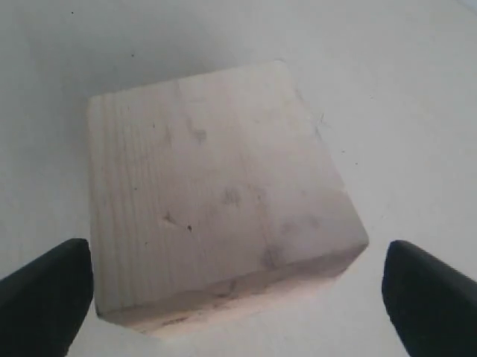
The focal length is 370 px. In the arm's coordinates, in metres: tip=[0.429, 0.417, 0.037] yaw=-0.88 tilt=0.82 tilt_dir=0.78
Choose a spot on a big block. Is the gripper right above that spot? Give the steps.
Big block: at (217, 187)
Spot straight below the gripper: (235, 261)
Error right in the image: about -0.005 m
Error up in the image: about 0.021 m
Image right, in the arm's axes = (cos(yaw), sin(yaw)) = (cos(-0.88), sin(-0.88)) = (0.637, -0.771)
Image up, in the arm's axes = (-sin(yaw), cos(yaw)) = (0.771, 0.637)
Move = error right * image right + error up * image up = -0.005 * (0.637, -0.771) + 0.021 * (0.771, 0.637) = (0.013, 0.017) m
Target = tip + move = (0.429, 0.417) + (0.013, 0.017) = (0.442, 0.434) m
Length of the move = sqrt(0.013^2 + 0.017^2) = 0.021 m
Lined up (within 0.02 m)? 0.021 >= 0.02, so no
